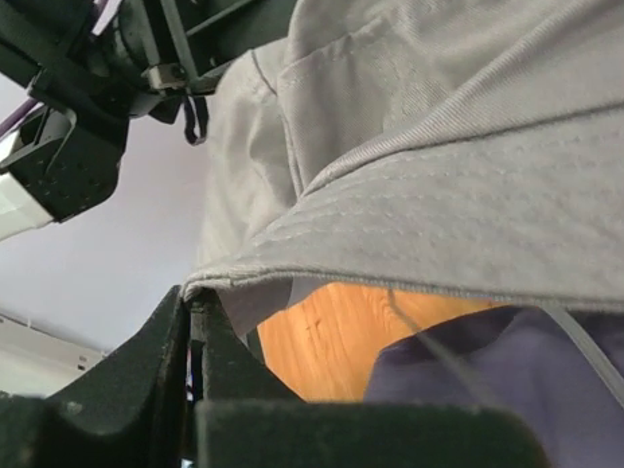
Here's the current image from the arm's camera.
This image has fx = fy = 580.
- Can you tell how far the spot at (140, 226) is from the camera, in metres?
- 0.83 metres.
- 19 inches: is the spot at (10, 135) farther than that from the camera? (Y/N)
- N.
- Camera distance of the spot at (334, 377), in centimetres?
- 60 centimetres.
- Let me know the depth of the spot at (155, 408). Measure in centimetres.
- 7 centimetres.
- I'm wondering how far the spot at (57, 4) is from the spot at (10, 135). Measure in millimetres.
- 115 millimetres.
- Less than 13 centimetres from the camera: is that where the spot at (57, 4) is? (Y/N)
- N.
